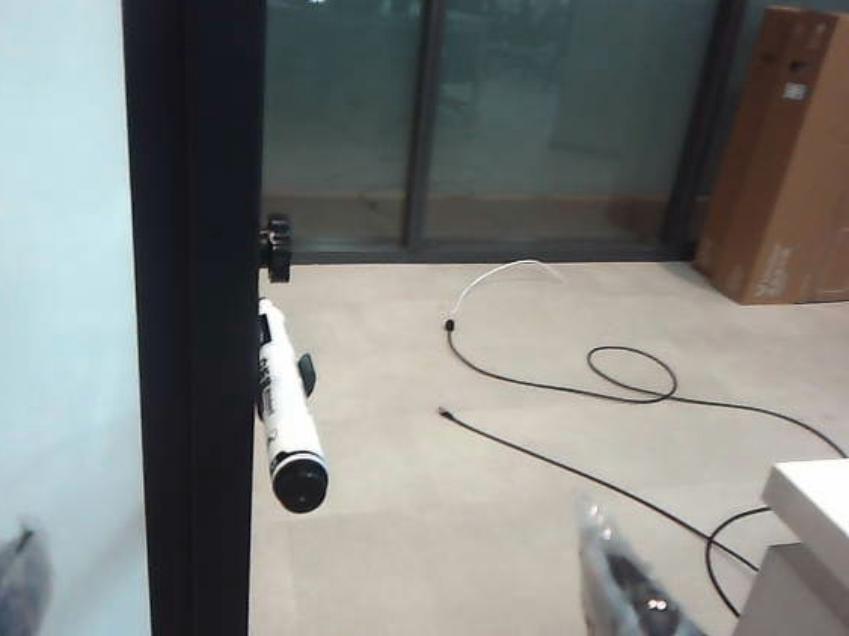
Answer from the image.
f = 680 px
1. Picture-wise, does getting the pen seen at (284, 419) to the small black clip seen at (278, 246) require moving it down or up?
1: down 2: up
2
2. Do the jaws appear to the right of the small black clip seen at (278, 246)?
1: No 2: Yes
2
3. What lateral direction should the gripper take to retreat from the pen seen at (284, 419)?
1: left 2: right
2
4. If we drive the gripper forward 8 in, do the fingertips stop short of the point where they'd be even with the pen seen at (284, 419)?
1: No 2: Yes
1
